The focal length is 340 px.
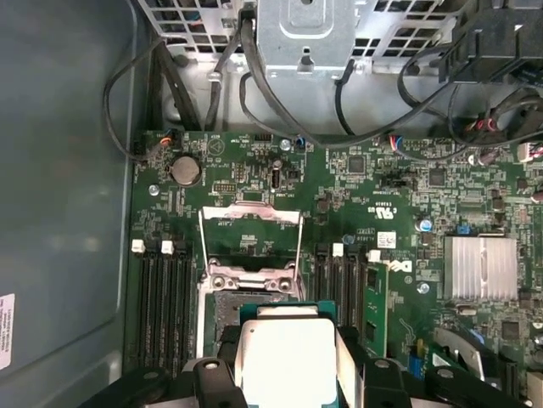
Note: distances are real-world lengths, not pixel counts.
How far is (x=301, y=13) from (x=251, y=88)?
10.1cm

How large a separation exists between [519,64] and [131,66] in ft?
0.752

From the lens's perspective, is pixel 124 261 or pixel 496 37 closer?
pixel 496 37

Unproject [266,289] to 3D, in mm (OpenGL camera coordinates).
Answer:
(-2, -57, -235)

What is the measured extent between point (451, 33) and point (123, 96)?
22.4 cm

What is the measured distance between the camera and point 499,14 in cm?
16.9

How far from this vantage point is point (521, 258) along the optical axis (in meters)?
0.235

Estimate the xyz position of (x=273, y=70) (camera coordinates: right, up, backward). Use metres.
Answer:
(0.002, 0.068, -0.167)

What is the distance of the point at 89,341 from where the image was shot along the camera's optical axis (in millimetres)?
199

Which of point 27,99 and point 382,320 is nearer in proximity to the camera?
point 27,99

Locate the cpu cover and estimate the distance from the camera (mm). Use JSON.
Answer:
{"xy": [252, 213], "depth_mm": 240}

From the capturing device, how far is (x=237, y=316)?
235 mm

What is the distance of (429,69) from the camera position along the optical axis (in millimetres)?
261

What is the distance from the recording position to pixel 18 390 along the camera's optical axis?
145mm

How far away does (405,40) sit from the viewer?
0.757ft

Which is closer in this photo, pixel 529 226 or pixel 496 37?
pixel 496 37

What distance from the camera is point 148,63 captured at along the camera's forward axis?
0.262 meters

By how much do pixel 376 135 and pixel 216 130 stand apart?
11.9cm
